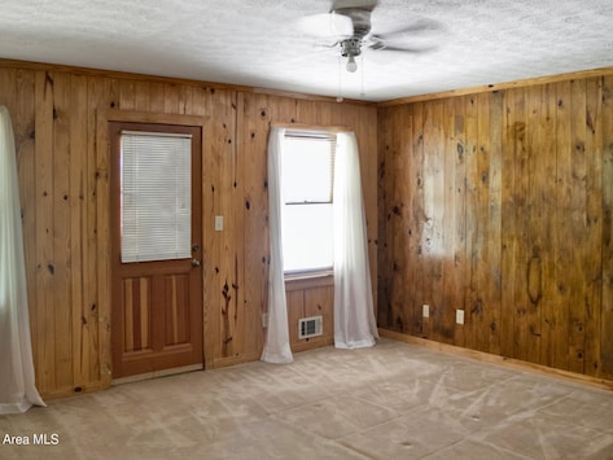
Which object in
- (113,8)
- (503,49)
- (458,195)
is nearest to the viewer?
(113,8)

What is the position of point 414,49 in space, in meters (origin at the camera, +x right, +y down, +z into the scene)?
(0.69, -1.15, 3.88)

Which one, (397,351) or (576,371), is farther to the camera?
(397,351)

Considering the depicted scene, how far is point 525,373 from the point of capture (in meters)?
4.98

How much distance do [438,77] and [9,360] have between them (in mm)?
3771

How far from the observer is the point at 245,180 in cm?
531

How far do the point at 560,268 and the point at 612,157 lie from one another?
94cm

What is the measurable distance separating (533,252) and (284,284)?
2.14 m

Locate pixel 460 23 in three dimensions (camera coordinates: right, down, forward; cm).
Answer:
(83, -111, 329)

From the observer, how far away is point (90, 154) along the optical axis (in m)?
4.49

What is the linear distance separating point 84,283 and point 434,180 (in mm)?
3268

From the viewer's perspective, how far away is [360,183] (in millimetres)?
6045

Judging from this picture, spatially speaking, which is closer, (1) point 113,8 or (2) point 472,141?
(1) point 113,8

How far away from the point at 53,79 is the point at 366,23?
240 cm

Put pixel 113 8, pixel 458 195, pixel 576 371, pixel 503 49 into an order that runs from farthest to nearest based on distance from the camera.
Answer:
pixel 458 195 > pixel 576 371 > pixel 503 49 > pixel 113 8

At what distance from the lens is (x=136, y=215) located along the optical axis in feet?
15.5

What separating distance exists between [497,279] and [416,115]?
5.81 ft

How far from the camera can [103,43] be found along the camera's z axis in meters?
3.66

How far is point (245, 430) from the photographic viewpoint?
3.78 meters

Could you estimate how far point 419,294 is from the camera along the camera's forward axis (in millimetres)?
5984

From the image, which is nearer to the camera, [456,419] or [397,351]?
[456,419]

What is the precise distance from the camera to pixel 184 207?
4973mm

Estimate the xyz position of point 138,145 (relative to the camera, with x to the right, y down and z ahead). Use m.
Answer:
(-1.31, -0.65, 4.71)
